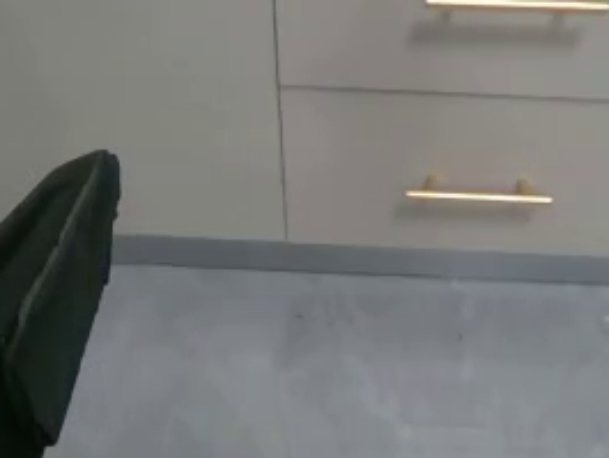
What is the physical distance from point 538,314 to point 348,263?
235 millimetres

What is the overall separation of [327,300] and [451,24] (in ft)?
1.220

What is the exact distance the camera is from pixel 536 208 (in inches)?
33.50

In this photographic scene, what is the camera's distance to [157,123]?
2.608ft

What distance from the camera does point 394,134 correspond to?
77.8cm

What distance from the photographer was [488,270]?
93.7 cm

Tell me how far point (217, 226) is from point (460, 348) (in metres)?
0.319

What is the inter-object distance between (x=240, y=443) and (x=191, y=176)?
291 mm

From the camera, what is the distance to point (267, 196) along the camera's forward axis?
866 mm

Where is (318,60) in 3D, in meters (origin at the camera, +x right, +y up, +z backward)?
(0.013, 0.162, -0.718)

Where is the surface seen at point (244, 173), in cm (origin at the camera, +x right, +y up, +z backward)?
(-6.6, 6.2, -83.9)

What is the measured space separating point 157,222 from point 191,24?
291mm

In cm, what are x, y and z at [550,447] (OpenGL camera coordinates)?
(25.2, -22.4, -77.3)

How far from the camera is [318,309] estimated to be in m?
0.898

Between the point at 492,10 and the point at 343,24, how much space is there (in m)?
0.135

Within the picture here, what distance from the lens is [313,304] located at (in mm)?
903

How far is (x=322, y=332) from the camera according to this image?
2.882 feet

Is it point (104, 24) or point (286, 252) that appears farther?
point (286, 252)

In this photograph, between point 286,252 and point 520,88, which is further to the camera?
point 286,252

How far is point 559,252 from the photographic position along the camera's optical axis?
896 mm
